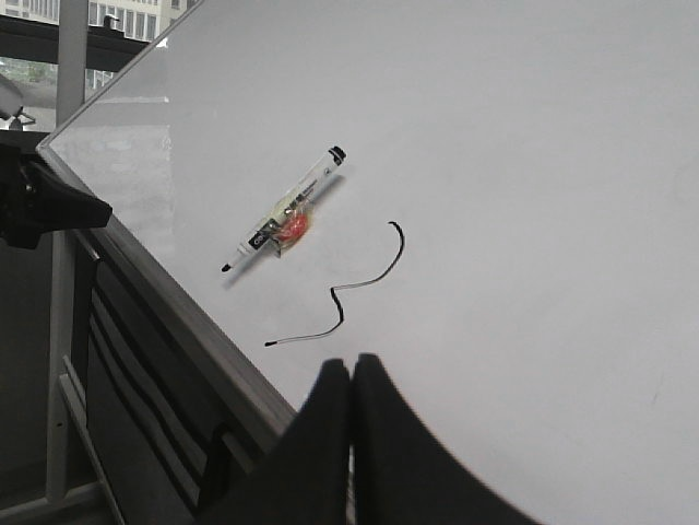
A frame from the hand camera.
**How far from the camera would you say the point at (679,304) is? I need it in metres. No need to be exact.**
0.28 metres

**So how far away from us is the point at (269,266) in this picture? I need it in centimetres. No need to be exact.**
43 centimetres

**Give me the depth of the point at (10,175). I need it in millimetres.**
415 millimetres

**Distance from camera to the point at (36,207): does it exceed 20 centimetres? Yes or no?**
Yes

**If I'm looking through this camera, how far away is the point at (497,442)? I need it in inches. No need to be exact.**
11 inches

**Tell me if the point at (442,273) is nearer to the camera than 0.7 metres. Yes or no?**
Yes

